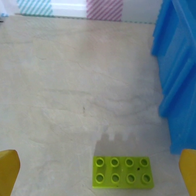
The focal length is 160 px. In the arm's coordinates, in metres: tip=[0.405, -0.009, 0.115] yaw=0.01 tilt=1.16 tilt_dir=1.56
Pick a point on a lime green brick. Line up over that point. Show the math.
Lime green brick: pixel (122, 178)
Where the gripper would land: (95, 189)
Offset right in the picture ≈ 0.028 m
Offset up in the picture ≈ 0.010 m
Picture right, in the arm's axes = (cos(yaw), sin(yaw)) = (cos(0.01), sin(0.01)) = (1.000, 0.010)
Picture up, in the arm's axes = (-sin(yaw), cos(yaw)) = (-0.010, 1.000)
Move = offset right × picture right + offset up × picture up = 0.028 × (1.000, 0.010) + 0.010 × (-0.010, 1.000) = (0.028, 0.010) m
Goal = tip + move = (0.405, -0.009) + (0.028, 0.010) = (0.433, 0.001) m
Distance to move = √(0.028² + 0.010²) = 0.030 m
Lined up before moving (within 0.02 m)? 0.030 ≥ 0.02, so no
